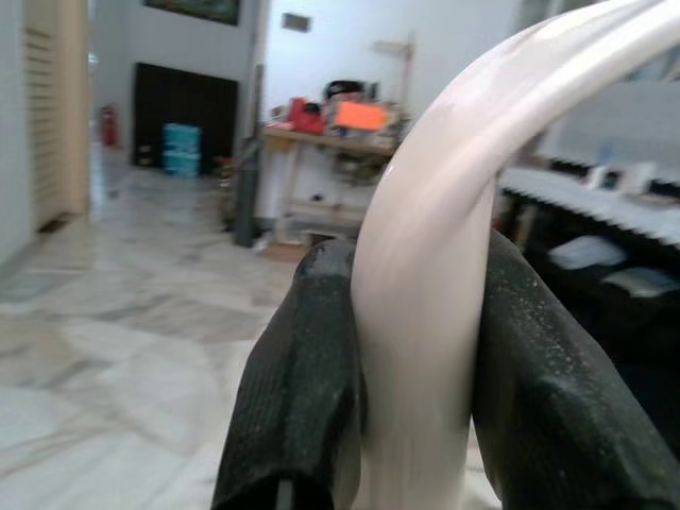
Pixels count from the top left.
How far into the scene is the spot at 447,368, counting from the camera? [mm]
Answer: 68 mm
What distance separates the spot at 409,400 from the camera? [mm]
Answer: 72 mm
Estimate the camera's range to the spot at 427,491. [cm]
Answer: 8.0 cm
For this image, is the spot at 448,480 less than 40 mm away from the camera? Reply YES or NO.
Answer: NO
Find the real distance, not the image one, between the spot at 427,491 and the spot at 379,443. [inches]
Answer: 0.5 in
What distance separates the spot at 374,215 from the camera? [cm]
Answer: 6.9 cm
